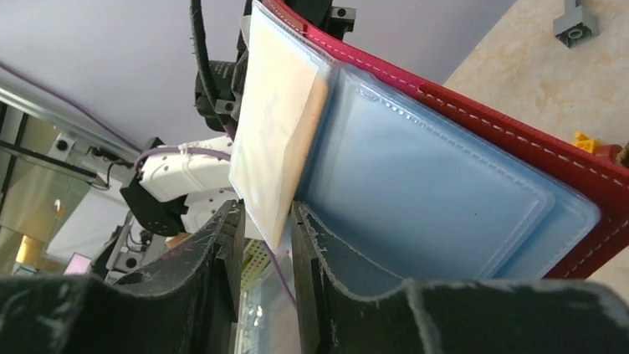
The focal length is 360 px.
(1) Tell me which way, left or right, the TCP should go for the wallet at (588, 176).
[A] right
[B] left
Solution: A
